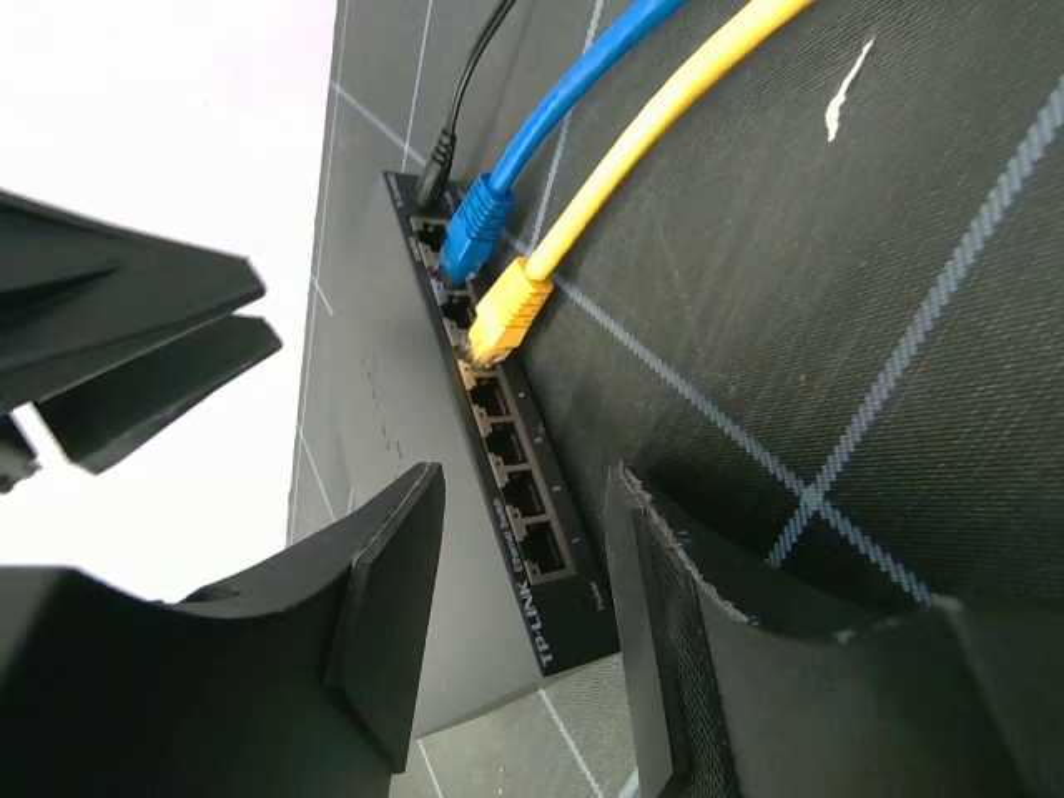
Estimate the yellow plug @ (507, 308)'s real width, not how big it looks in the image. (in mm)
About 15 millimeters.
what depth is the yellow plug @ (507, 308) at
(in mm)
About 163 millimeters.
